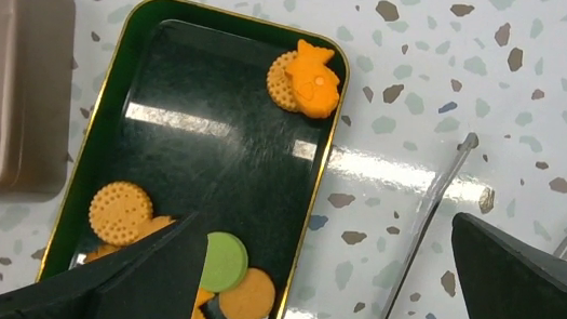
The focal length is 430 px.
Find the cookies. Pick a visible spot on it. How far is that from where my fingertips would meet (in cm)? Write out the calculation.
Where the fingertips would meet: at (328, 224), depth ~ 14.9 cm
Cookies: at (120, 212), depth ~ 32.1 cm
Forward = object depth - fingertip depth = 32.1 - 14.9 = 17.2 cm
Right of the fingertips ~ -16.0 cm
Down from the fingertips ~ 1.2 cm
Straight-line distance = sqrt(forward**2 + right**2 + down**2) = sqrt(17.2**2 + (-16.0)**2 + 1.2**2) = 23.5 cm
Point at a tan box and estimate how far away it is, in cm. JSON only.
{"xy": [16, 69], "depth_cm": 28.9}
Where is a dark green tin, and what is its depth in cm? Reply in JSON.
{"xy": [211, 91], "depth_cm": 34.4}
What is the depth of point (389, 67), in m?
0.348
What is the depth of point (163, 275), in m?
0.111
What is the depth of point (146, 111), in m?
0.343
